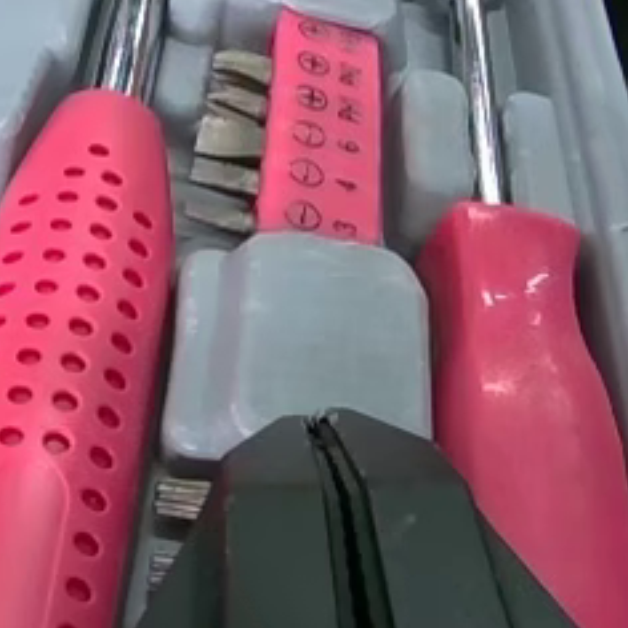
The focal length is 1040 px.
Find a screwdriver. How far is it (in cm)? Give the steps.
Location: (525, 427)
Edges: (436, 393), (592, 361)
Apparent size = √((592 − 436)² + (393 − 361)²) = 159 px
Actual size ≈ 1.9 cm
Depth = focal length × actual size ÷ apparent size = 1040 × 1.9 ÷ 159 = 12.4 cm
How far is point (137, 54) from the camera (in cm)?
14.6
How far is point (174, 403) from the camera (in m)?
0.113
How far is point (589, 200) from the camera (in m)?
0.144
